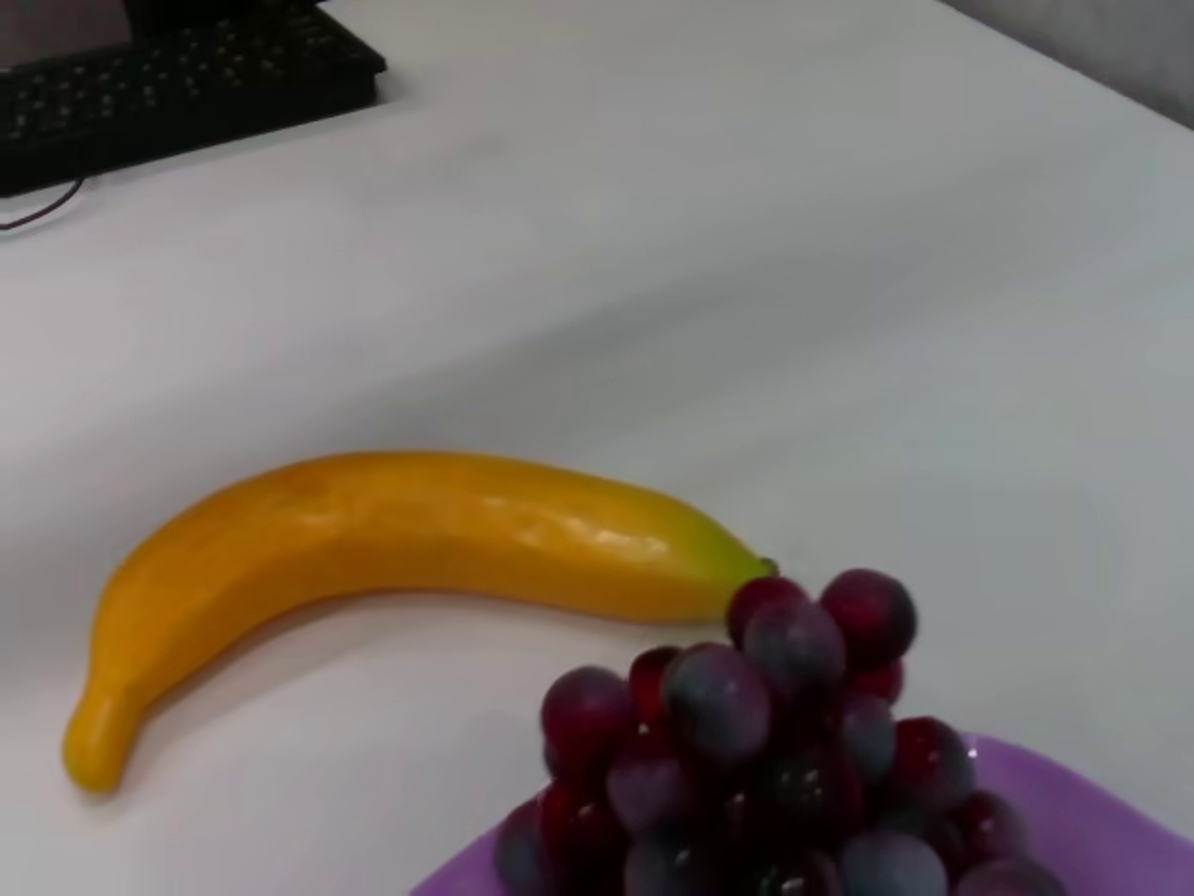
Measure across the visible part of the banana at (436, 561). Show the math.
Real size: about 15.8 cm
Edges: (89, 660), (669, 496)
Apparent size = sqrt((669 - 89)^2 + (660 - 496)^2) = 603 px
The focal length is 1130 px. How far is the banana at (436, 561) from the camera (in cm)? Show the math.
Distance from the camera = focal length * real size / apparent size = 1130 * 15.8 / 603 = 29.6 cm
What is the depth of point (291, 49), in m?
0.55
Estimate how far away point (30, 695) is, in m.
0.31
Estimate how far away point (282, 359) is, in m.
0.41
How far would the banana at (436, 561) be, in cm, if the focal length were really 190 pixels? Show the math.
Distance from the camera = focal length * real size / apparent size = 190 * 15.8 / 603 = 5.0 cm
